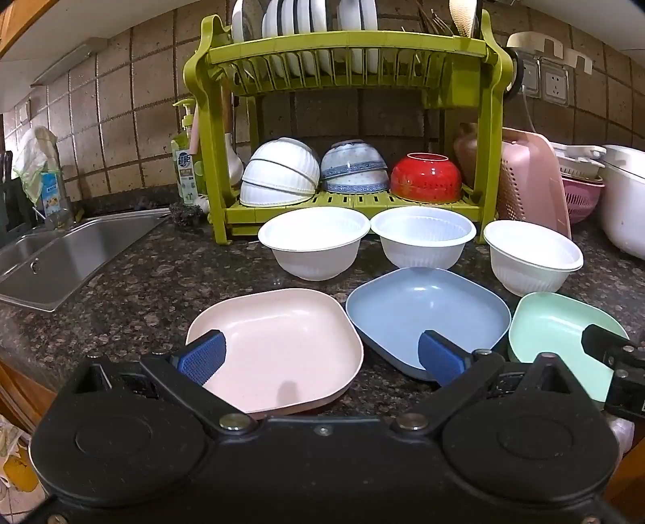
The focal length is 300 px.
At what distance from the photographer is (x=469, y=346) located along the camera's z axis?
0.776 feet

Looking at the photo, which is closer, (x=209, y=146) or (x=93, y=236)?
(x=209, y=146)

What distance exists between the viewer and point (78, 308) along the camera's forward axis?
308mm

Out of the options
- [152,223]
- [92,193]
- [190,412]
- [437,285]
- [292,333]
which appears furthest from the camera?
[92,193]

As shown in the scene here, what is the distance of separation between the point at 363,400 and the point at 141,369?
16.4cm

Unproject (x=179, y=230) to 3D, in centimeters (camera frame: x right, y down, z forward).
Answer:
(-29.0, -6.4, 54.8)

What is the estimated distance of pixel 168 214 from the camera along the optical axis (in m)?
0.671

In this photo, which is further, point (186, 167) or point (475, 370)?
point (186, 167)

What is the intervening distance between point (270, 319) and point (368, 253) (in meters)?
0.189

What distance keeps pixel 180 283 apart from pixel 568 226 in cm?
55.0

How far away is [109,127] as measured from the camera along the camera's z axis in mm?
657

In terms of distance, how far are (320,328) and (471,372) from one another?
0.198m

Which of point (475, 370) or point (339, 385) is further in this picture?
point (339, 385)

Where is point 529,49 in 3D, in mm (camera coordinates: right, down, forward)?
(447, -467, 418)

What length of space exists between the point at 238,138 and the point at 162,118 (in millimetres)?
236

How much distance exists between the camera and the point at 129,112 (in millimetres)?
637

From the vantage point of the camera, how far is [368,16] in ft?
1.066

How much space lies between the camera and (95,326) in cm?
27.6

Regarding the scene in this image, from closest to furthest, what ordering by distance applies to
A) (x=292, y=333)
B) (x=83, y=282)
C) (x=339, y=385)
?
(x=339, y=385) < (x=292, y=333) < (x=83, y=282)

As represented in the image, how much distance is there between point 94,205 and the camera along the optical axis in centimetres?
75.9

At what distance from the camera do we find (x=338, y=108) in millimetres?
623

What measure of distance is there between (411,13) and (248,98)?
42.8 cm

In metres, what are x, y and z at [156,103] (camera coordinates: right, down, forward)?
(-0.451, -0.424, 0.628)
